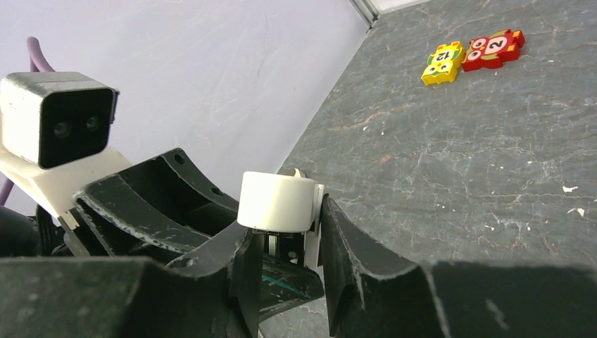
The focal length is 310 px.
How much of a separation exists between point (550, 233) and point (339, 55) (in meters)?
0.65

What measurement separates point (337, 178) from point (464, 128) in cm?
21.5

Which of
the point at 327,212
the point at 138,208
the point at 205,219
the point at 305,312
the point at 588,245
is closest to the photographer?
the point at 327,212

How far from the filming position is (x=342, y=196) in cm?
50.4

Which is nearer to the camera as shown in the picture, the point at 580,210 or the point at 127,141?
the point at 580,210

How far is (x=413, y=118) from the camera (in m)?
0.48

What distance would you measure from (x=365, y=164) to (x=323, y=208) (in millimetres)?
392

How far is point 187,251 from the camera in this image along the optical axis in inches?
5.59

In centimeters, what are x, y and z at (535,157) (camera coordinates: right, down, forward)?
(25.7, -1.4, 32.4)

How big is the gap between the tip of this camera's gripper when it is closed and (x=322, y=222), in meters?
0.03

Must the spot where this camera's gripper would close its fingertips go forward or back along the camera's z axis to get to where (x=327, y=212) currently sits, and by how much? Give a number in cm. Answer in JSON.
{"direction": "back", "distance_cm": 2.9}

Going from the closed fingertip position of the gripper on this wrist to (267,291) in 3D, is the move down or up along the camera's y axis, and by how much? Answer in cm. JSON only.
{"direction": "down", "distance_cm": 4.2}

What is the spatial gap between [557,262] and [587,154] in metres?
0.11

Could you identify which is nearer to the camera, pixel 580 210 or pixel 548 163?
pixel 580 210

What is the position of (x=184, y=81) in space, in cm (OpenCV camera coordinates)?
(-23.4, -18.4, 62.9)

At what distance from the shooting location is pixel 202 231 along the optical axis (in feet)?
0.61

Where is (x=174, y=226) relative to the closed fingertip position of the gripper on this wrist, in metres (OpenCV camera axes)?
(-0.060, 0.011, 0.002)

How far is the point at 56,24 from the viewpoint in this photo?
510mm

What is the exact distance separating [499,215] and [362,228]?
17.4 cm

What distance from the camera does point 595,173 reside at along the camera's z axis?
28.1cm

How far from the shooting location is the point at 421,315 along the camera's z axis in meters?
0.03

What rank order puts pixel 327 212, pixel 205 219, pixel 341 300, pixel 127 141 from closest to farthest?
pixel 341 300 < pixel 327 212 < pixel 205 219 < pixel 127 141

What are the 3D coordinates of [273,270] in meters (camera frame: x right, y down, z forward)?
(-0.011, 0.048, 0.145)

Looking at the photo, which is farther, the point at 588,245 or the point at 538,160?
the point at 538,160

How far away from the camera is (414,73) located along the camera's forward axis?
0.54m

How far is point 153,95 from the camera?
607 millimetres

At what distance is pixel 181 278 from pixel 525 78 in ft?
1.55
